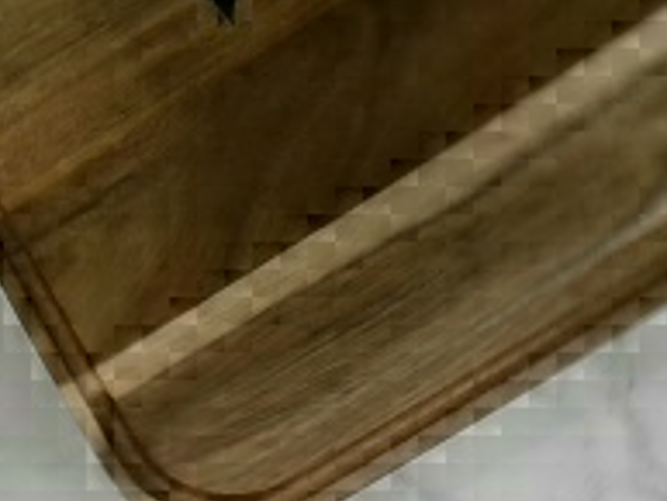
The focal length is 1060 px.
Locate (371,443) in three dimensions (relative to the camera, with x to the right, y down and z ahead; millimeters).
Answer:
(14, 71, 394)

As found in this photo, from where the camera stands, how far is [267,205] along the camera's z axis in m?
0.409

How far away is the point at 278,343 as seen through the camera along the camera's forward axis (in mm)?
400

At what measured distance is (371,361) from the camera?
0.398 m

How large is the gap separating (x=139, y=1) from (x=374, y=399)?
184mm

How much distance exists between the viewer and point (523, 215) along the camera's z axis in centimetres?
40.4

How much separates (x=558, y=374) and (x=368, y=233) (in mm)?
89

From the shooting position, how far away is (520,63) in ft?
1.350

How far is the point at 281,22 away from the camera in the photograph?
0.421 m

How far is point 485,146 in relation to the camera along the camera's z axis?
1.338 feet

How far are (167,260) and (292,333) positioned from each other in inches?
2.20

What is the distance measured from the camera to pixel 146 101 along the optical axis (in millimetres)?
420

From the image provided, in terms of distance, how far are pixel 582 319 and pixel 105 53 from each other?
213mm

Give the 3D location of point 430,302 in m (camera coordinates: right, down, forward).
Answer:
(0.036, 0.019, 0.400)

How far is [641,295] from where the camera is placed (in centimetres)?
40.0

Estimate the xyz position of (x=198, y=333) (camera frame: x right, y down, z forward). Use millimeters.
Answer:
(-51, 31, 403)

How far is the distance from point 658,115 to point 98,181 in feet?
0.708

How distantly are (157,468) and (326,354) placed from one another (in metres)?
0.076
